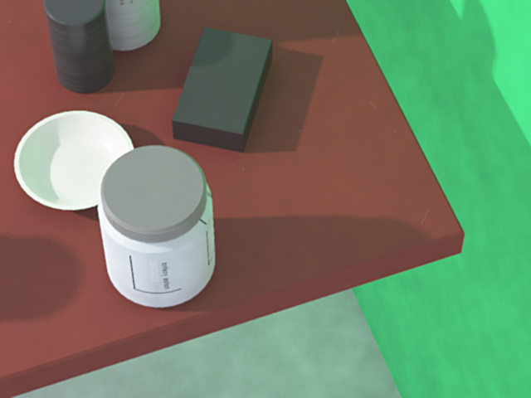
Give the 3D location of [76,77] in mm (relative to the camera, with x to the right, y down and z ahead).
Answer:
(-135, -87, 1179)

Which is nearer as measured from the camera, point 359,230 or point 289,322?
point 359,230

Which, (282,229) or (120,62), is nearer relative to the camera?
(282,229)

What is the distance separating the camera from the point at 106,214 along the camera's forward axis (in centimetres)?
103.3

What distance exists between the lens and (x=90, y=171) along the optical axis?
1154 millimetres

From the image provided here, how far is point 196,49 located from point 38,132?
128mm

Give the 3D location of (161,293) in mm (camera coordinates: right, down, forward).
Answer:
(-68, 62, 1078)

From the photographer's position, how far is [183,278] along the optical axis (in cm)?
106.9

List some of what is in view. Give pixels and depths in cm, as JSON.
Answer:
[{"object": "box", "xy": [222, 89], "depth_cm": 116.7}, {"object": "cylinder", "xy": [80, 43], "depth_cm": 114.6}]

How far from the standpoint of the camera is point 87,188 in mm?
1146

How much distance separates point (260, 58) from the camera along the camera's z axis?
1.183m

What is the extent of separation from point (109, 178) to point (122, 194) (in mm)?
15

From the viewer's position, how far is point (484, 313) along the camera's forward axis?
1.487 meters

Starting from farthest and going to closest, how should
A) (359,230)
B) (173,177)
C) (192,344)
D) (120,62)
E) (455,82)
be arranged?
(192,344)
(455,82)
(120,62)
(359,230)
(173,177)

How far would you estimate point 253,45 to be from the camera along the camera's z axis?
118.9 cm

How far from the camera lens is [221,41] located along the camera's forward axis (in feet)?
3.907

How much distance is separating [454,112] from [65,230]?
1.352ft

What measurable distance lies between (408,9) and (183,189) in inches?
18.36
